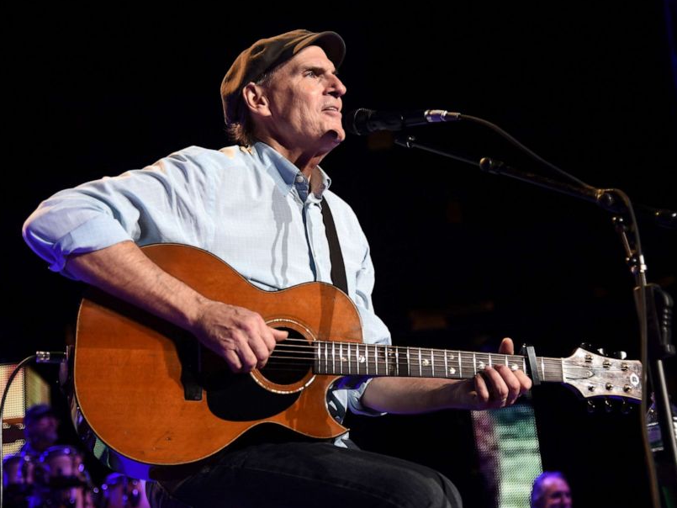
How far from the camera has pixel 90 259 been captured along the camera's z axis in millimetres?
2594

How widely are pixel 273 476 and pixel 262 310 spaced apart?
0.62 metres

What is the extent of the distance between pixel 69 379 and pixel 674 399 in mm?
8455

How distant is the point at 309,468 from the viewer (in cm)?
251

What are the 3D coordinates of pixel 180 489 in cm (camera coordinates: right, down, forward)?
(-55, 81, 260)

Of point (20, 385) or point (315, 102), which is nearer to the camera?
point (315, 102)

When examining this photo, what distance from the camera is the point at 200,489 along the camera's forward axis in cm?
256

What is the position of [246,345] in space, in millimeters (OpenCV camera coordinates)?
(-304, 302, 2490)

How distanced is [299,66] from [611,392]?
2.13m

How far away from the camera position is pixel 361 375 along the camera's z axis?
2.94 meters

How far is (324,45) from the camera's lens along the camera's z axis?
12.7 ft

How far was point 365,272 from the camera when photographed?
377cm

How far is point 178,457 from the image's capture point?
250 centimetres

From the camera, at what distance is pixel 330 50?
390 centimetres

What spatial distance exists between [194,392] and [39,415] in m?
6.62

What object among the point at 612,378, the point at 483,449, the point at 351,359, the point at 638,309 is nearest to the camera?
the point at 638,309

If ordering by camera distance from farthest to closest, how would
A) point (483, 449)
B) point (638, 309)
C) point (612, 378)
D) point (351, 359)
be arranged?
point (483, 449), point (612, 378), point (351, 359), point (638, 309)

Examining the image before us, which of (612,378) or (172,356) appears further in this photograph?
(612,378)

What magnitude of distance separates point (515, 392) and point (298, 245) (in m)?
1.10

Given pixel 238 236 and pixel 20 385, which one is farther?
pixel 20 385

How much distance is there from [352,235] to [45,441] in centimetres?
613

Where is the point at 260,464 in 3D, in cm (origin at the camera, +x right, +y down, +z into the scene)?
(-26, 71, 254)

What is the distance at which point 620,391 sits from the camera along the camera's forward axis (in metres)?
3.42
